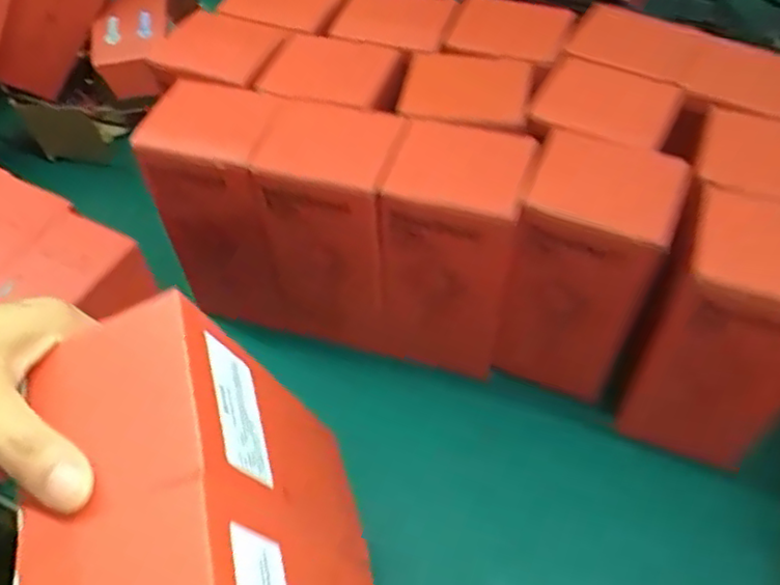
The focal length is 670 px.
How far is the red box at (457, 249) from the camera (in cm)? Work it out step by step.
Edge pixels: (468, 127), (418, 361)
True size ≈ 17.5 cm
Size in pixels = sqrt((468 - 418)^2 + (361 - 127)^2) = 239 px
Depth = focal length * true size / size in pixels = 670 * 17.5 / 239 = 49.1 cm
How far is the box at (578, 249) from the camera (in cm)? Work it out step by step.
Edge pixels: (623, 147), (541, 385)
True size ≈ 17.7 cm
Size in pixels = sqrt((623 - 541)^2 + (385 - 147)^2) = 252 px
Depth = focal length * true size / size in pixels = 670 * 17.7 / 252 = 47.1 cm
